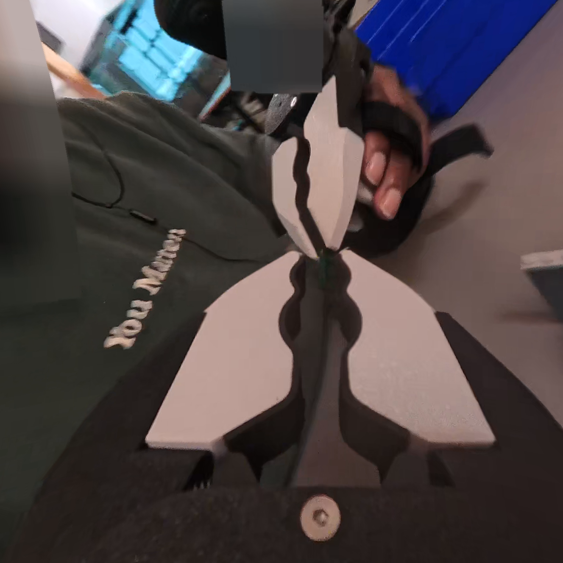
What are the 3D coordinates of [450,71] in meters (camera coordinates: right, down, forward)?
(0.180, -0.225, 0.343)

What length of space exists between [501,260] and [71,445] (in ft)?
0.884

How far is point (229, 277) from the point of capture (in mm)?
320

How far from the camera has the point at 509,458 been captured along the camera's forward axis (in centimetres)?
5.7

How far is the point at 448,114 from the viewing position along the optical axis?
14.70 inches

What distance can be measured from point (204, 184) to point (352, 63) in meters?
0.241

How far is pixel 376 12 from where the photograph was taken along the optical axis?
1.570ft

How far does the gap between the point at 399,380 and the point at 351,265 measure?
0.162 feet

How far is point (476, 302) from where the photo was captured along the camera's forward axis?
0.237 m

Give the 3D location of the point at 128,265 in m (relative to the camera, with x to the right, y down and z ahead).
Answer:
(-0.120, -0.013, 0.287)

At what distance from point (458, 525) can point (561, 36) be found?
1.506ft

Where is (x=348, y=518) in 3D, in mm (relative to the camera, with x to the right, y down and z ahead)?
(10, 34, 49)

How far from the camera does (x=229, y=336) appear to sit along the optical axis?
0.292ft

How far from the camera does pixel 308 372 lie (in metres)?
0.301

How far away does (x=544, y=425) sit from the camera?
6.1 cm

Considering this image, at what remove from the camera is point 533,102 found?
0.292 m
